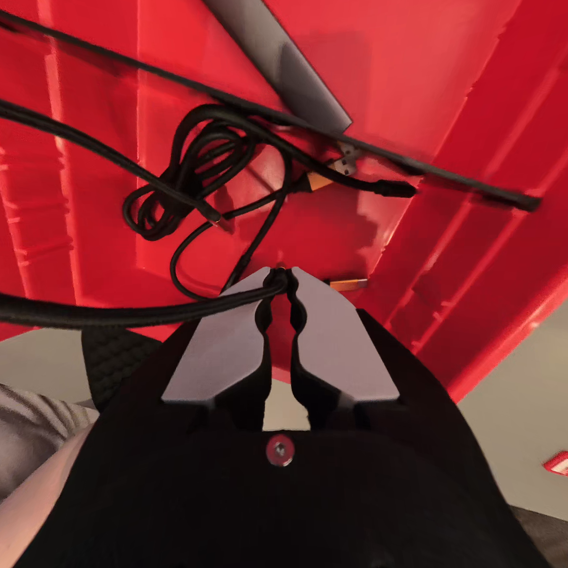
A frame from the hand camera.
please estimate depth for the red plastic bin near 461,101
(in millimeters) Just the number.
128
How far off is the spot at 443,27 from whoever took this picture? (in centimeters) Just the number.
11.7
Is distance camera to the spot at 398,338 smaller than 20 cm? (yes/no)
Yes
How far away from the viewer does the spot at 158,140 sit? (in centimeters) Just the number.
15.7
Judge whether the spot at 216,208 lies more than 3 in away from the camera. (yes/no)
Yes
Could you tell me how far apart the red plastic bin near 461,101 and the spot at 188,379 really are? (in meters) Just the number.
0.186
